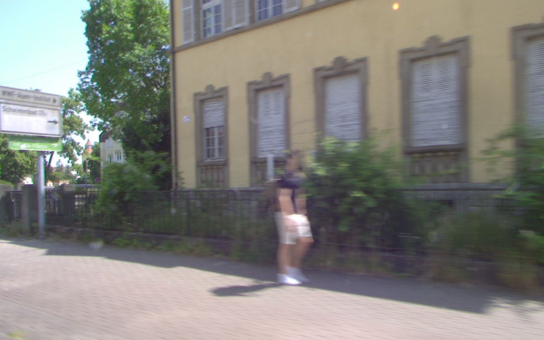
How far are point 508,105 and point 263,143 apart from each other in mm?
6623

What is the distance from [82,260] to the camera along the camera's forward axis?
7806 mm

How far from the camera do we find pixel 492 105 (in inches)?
327

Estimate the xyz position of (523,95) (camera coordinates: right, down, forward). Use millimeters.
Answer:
(5180, -1482, 7948)

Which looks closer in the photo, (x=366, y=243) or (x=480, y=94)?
(x=366, y=243)

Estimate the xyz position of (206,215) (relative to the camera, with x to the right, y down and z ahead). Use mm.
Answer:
(-1365, 928, 8462)

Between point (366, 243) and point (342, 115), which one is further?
point (342, 115)

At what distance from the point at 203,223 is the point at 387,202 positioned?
4.04m

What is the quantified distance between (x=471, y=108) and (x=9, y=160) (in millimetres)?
75977

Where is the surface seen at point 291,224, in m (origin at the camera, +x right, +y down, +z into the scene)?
(0.27, 0.73, 5.55)

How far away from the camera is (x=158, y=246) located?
864 centimetres

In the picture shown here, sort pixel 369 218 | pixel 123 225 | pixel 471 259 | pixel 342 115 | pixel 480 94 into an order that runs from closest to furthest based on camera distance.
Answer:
1. pixel 471 259
2. pixel 369 218
3. pixel 480 94
4. pixel 123 225
5. pixel 342 115

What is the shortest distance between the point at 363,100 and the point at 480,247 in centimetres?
547

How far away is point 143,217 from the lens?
31.1ft

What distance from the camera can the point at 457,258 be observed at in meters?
5.41

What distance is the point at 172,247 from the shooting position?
8472 mm

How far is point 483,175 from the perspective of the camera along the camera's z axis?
836 centimetres

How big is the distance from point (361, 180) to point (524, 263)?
247cm

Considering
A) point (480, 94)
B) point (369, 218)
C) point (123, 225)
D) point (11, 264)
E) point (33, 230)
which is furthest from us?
point (33, 230)

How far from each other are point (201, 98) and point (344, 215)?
8672 mm

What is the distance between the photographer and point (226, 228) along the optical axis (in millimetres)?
8342

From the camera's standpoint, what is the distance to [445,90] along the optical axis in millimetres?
9045

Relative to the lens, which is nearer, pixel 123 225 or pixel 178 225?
pixel 178 225
